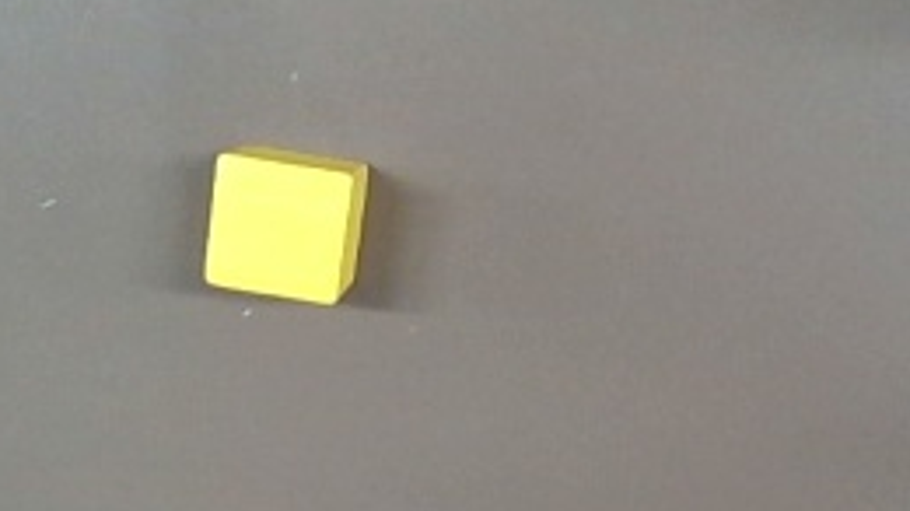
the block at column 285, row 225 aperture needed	56 mm.
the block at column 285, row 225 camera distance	494 mm.
